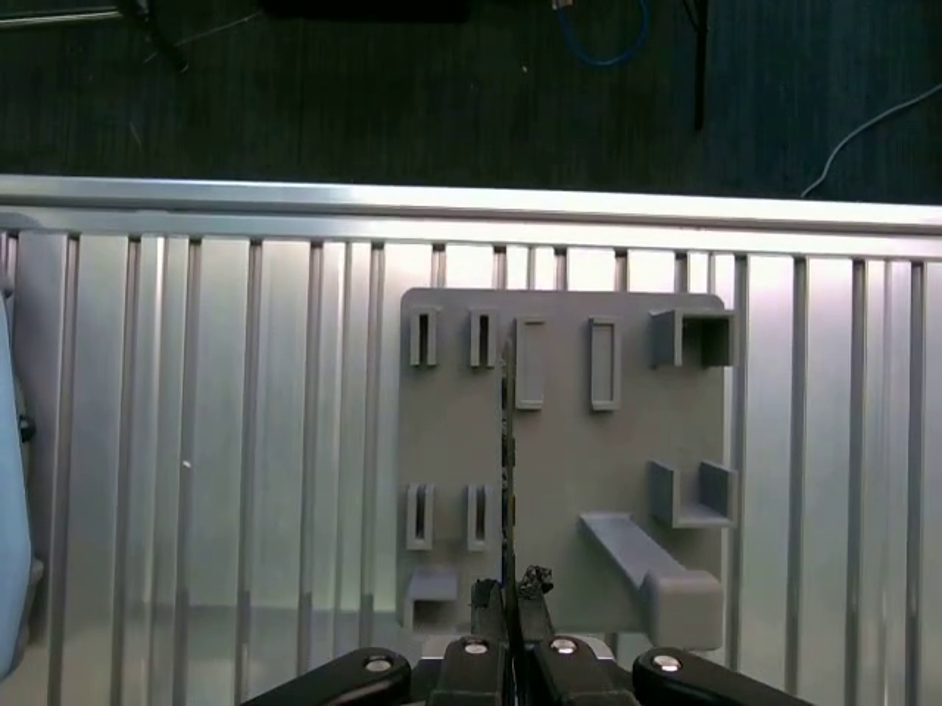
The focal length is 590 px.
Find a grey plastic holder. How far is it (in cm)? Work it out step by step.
Location: (626, 496)
Edge pixels: (399, 465), (733, 472)
Size in pixels = sqrt((733 - 399)^2 + (472 - 465)^2) = 334 px
True size: about 20.0 cm
Distance = focal length * true size / size in pixels = 590 * 20.0 / 334 = 35.3 cm
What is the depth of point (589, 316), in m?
0.372
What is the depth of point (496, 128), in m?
1.211
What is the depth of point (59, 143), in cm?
119.9
